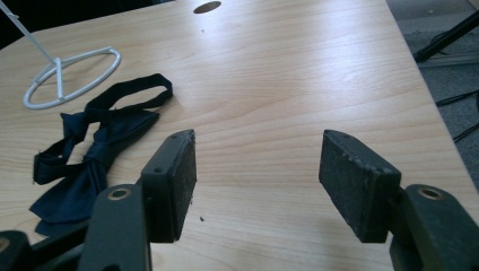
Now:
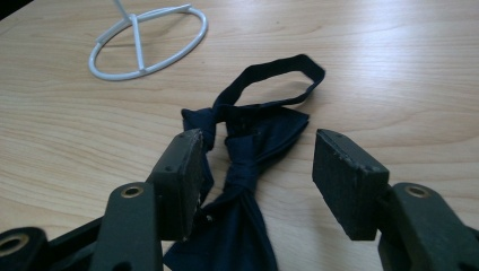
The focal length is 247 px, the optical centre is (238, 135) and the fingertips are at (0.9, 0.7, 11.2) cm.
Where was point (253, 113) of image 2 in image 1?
[112, 113]
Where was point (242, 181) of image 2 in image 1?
[92, 155]
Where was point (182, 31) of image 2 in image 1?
[102, 67]
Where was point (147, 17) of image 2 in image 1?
[73, 59]
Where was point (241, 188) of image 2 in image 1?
[89, 158]
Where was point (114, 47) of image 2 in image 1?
[49, 85]
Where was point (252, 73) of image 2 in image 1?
[119, 89]
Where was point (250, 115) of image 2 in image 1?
[110, 115]
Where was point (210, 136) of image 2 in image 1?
[83, 132]
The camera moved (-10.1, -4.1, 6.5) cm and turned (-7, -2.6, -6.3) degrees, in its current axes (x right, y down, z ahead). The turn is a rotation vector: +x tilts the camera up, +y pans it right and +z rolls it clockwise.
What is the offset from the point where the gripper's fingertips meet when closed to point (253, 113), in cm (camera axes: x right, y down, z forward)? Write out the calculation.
In image 1: (112, 113)
Lens distortion: small
With the camera's turn undone = (112, 113) rotated by (7, 2.6, 6.3) degrees = (128, 70)
Disparity in x = 128 - 253 = -125 px
Pixels from centre = 128 - 238 = -110 px
Depth = (focal length * move right - pixels from centre * move ahead) / disparity = (247 * (-10.1) - (-110) * 6.5) / (-125) = (-2494.7 - (-715)) / (-125) = -1779.7 / (-125) = 14.2 cm
Right of the camera = (x - centre x) * depth / focal length = (253 - 238) * 14.2 / 247 = 0.9 cm
Down from the camera = (y - centre y) * depth / focal length = (113 - 135) * 14.2 / 247 = -1.3 cm
Offset = (right, down, depth) - fingertips = (0.9, -1.3, 14.2) - (0.9, 0.7, 11.2) = (0.0, -2.0, 3.0) cm
Would the fingertips close on that exact spot? no
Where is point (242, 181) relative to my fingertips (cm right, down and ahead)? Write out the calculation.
In image 1: (92, 155)
Lens distortion: small
With the camera's turn undone = (92, 155) rotated by (7, 2.6, 6.3) degrees = (107, 110)
Disparity in x = 107 - 242 = -135 px
Pixels from centre = 107 - 238 = -131 px
Depth = (focal length * move right - pixels from centre * move ahead) / disparity = (247 * (-10.1) - (-131) * 6.5) / (-135) = (-2494.7 - (-851.5)) / (-135) = -1643.2 / (-135) = 12.2 cm
Right of the camera = (x - centre x) * depth / focal length = (242 - 238) * 12.2 / 247 = 0.2 cm
Down from the camera = (y - centre y) * depth / focal length = (181 - 135) * 12.2 / 247 = 2.3 cm
Offset = (right, down, depth) - fingertips = (0.2, 2.3, 12.2) - (0.9, 0.7, 11.2) = (-0.7, 1.6, 1.0) cm
Would the fingertips close on that exact spot? no
